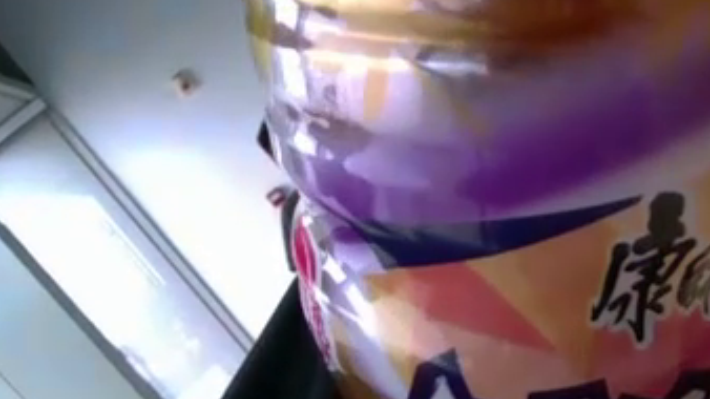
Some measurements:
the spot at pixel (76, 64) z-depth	3.76 m
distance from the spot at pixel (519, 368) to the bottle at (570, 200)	0.02 m
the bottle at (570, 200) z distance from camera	0.06 m
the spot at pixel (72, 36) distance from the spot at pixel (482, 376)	4.02 m
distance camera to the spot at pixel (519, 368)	0.07 m
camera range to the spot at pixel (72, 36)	3.75 m
